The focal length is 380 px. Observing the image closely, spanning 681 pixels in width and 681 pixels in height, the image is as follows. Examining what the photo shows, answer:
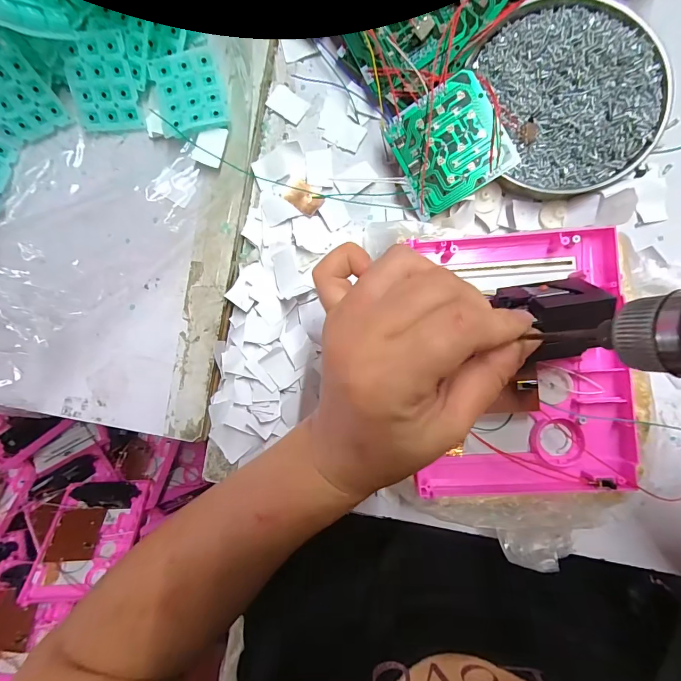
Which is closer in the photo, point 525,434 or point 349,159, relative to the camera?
point 525,434

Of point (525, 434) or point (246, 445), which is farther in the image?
point (246, 445)

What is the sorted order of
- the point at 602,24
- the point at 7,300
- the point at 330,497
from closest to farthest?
the point at 330,497 < the point at 7,300 < the point at 602,24

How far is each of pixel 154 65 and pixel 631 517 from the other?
1.554 feet

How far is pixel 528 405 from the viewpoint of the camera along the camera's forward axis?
0.783 feet

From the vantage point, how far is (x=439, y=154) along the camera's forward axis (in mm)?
260

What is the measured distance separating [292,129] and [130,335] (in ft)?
0.665

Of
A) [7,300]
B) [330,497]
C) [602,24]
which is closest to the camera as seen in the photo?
[330,497]

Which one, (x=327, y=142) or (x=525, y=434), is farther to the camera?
(x=327, y=142)

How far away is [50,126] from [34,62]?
4.0cm

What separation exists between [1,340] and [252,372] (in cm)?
14.8

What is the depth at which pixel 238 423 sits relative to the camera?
11.12 inches

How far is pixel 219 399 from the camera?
0.945 ft

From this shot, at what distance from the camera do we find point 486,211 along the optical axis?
27.8 cm

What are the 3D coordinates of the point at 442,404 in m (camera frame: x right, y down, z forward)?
(0.045, 0.028, 0.165)

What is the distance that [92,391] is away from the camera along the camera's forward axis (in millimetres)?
288

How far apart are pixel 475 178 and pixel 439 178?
0.025 metres

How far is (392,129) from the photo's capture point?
26.2 cm

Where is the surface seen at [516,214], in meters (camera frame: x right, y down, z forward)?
(0.129, -0.092, 0.276)

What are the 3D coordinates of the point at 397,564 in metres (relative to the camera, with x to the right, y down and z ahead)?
(0.048, 0.187, 0.315)

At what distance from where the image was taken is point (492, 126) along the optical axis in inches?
9.82

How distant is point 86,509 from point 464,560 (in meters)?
0.566

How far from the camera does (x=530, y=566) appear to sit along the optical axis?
23.4cm
